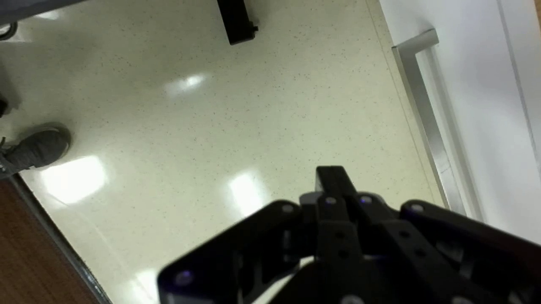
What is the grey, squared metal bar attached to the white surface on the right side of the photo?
It is a handle.
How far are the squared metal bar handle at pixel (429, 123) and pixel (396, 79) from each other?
75.6 centimeters
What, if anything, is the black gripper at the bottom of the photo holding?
The gripper is not holding anything.
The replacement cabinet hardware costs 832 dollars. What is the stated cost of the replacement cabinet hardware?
832 dollars.
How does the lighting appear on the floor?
Bright, with glossy reflections.
